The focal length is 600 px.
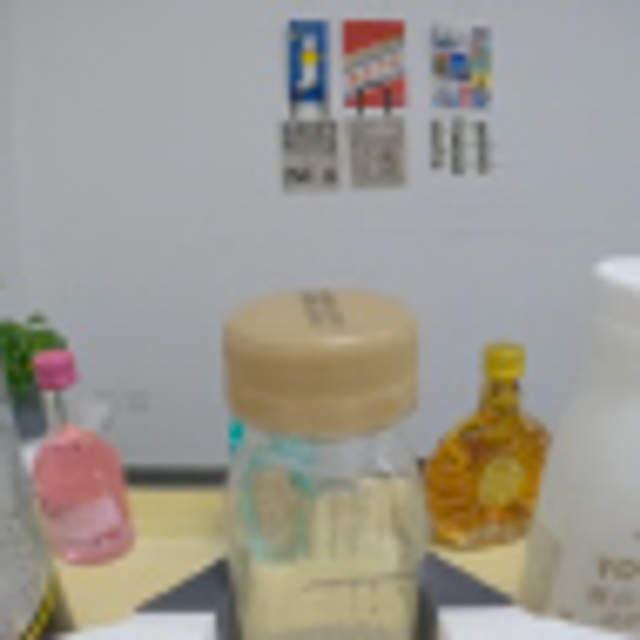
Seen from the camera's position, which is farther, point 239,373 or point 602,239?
point 602,239

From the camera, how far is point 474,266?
2.02m

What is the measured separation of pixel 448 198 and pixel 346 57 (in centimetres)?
58.5

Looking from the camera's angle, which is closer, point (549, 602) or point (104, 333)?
point (549, 602)

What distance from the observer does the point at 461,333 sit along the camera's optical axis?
82.32 inches

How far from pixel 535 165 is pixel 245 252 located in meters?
1.06

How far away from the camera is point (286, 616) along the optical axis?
99 mm

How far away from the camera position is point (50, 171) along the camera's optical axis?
1800mm

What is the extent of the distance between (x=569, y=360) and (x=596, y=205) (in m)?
0.61

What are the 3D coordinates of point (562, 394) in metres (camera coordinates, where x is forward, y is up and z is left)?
(2.211, -0.310, -0.968)

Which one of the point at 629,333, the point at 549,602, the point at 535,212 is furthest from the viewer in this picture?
the point at 535,212

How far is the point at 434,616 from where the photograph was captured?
101 mm

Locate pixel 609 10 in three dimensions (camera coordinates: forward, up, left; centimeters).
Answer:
(177.5, 113.0, -109.2)

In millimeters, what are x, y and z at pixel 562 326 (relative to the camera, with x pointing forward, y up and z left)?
(2118, -38, -924)

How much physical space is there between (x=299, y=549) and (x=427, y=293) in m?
1.98

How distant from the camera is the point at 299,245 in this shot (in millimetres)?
1949

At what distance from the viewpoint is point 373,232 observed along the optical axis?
1955 mm

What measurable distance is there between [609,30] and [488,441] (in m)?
2.16

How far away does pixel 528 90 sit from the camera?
72.77 inches

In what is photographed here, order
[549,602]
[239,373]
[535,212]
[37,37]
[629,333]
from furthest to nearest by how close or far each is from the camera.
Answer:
[535,212]
[37,37]
[549,602]
[629,333]
[239,373]

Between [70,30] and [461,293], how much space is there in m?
1.64

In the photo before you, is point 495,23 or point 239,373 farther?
point 495,23

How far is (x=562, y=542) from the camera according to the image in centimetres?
14.1
